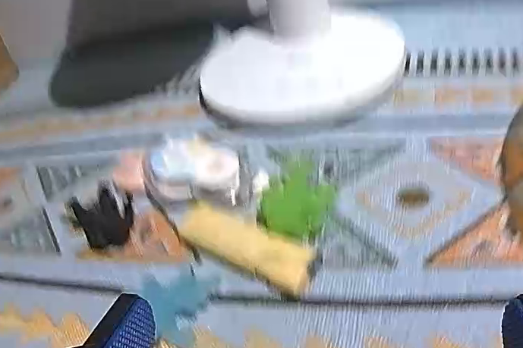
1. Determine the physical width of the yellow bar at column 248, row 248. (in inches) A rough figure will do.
1
